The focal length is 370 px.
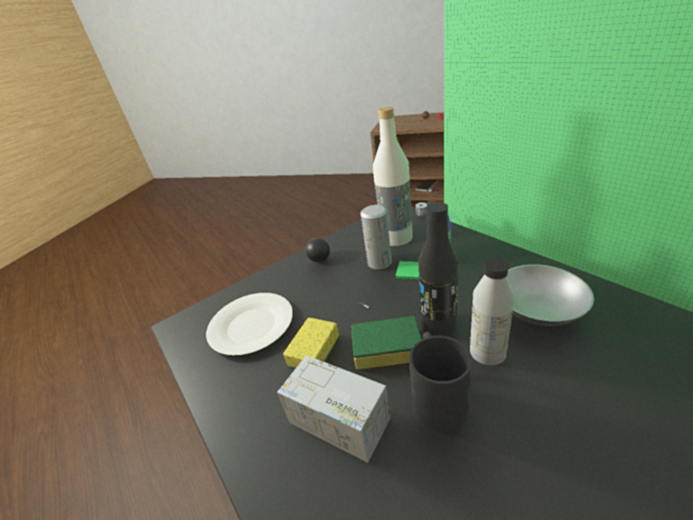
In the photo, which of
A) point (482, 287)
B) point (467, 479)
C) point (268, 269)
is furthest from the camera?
point (268, 269)

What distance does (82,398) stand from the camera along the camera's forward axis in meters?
1.661

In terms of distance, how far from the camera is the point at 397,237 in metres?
0.865

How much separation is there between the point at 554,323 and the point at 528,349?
56 mm

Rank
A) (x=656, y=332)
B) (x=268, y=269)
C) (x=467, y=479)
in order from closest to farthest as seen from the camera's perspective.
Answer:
(x=467, y=479) < (x=656, y=332) < (x=268, y=269)

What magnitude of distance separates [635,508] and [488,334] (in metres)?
0.232

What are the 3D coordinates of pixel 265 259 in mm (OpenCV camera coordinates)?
(-522, -3, 2393)

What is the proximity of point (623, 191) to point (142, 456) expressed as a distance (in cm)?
171.7

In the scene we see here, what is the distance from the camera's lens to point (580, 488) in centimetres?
41.7

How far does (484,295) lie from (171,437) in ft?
4.642

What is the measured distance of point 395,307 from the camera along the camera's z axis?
0.705m

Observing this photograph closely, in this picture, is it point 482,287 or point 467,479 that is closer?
point 467,479

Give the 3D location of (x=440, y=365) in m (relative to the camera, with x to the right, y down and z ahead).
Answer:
(0.133, 0.149, 0.527)

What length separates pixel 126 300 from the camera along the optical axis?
2.247 m

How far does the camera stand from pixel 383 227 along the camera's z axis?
29.54 inches

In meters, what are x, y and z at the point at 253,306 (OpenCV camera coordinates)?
(-0.190, 0.095, 0.760)

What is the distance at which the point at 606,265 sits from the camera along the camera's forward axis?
89.5 cm

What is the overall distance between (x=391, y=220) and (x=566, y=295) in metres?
0.376

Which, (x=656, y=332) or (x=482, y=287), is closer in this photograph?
(x=482, y=287)

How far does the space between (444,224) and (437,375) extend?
8.60 inches

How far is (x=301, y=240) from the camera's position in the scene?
252.4 centimetres

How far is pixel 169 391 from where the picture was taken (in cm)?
162.0
